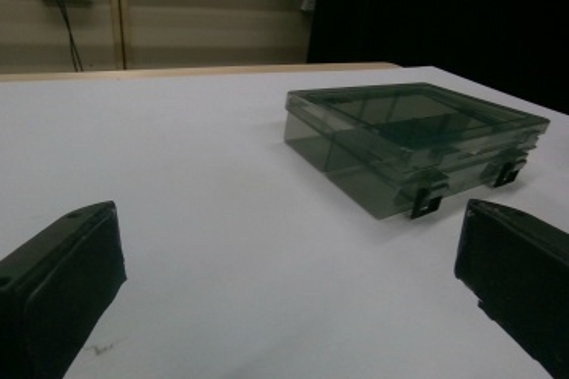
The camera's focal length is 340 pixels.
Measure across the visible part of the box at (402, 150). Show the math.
Physical size ≈ 21.2 cm
Opposite edges: (294, 150), (530, 150)
Size in pixels = 530 - 294 = 236 px
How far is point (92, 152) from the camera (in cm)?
26.9
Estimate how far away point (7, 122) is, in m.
0.288
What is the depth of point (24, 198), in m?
0.216
